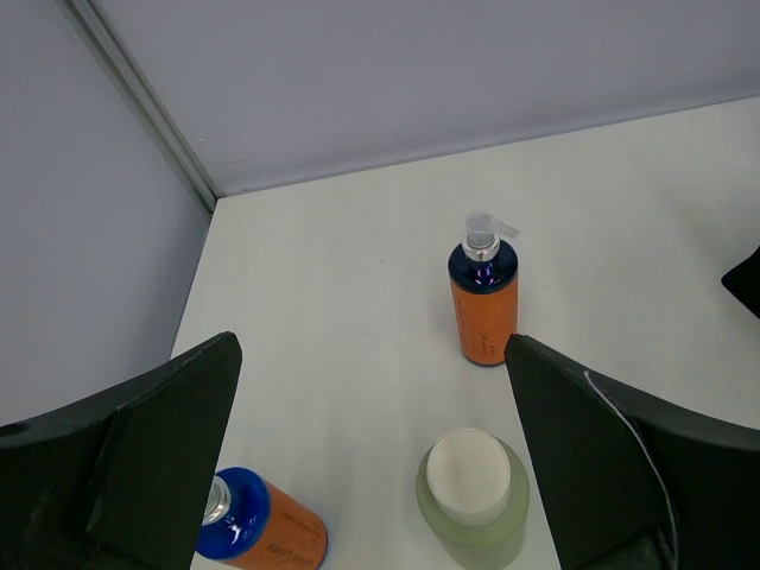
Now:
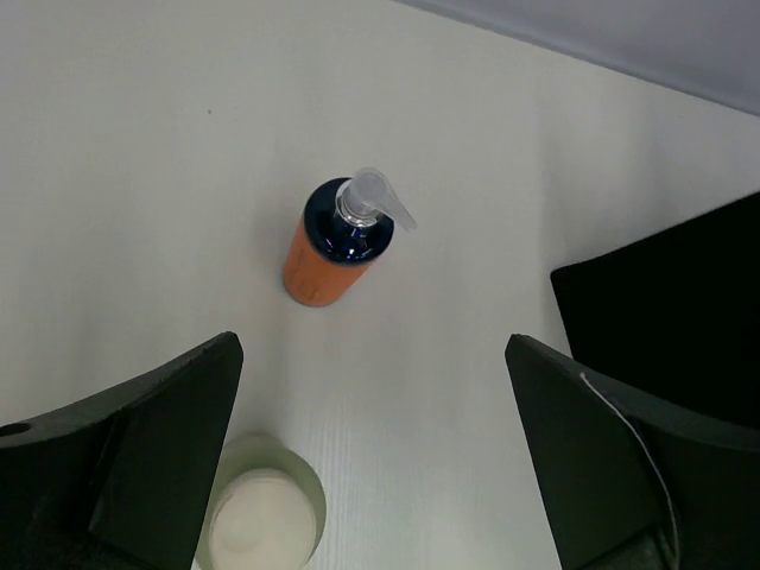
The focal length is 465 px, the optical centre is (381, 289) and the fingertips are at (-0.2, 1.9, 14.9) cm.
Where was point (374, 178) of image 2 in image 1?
[480, 216]
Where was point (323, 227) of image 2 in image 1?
[469, 276]
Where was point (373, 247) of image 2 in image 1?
[505, 271]
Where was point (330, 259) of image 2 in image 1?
[478, 292]
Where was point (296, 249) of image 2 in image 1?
[456, 307]
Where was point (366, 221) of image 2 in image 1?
[491, 251]
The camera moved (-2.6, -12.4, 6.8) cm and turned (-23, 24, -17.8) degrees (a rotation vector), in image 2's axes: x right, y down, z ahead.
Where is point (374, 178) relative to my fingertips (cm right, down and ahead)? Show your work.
In image 1: (480, 216)
Lens distortion: small
With the camera's turn undone = (480, 216) rotated by (23, -24, 17.8) degrees = (336, 11)
Shift in y = 11 - 178 = -167 px
Pixels from centre = 11 - 289 = -278 px
Depth = (focal length * move down - pixels from centre * move ahead) / shift = (465 * (-12.4) - (-278) * 6.8) / (-167) = (-5766 - (-1890.4)) / (-167) = -3875.6 / (-167) = 23.2 cm
Right of the camera = (x - centre x) * depth / focal length = (374 - 381) * 23.2 / 465 = -0.3 cm
Down from the camera = (y - centre y) * depth / focal length = (178 - 289) * 23.2 / 465 = -5.5 cm
From the fingertips = (right, down, depth) - fingertips = (-0.3, -5.5, 23.2) - (-0.2, 1.9, 14.9) = (-0.1, -7.4, 8.3) cm
Would closing now pinch that exact spot? no
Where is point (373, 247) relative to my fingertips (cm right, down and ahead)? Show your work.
In image 1: (505, 271)
Lens distortion: small
With the camera's turn undone = (505, 271) rotated by (23, -24, 17.8) degrees = (340, 85)
Shift in y = 85 - 247 = -162 px
Pixels from centre = 85 - 289 = -204 px
Depth = (focal length * move down - pixels from centre * move ahead) / shift = (465 * (-12.4) - (-204) * 6.8) / (-162) = (-5766 - (-1387.2)) / (-162) = -4378.8 / (-162) = 27.0 cm
Right of the camera = (x - centre x) * depth / focal length = (373 - 381) * 27.0 / 465 = -0.5 cm
Down from the camera = (y - centre y) * depth / focal length = (247 - 289) * 27.0 / 465 = -2.4 cm
From the fingertips = (right, down, depth) - fingertips = (-0.5, -2.4, 27.0) - (-0.2, 1.9, 14.9) = (-0.3, -4.3, 12.1) cm
Would closing now pinch that exact spot? no
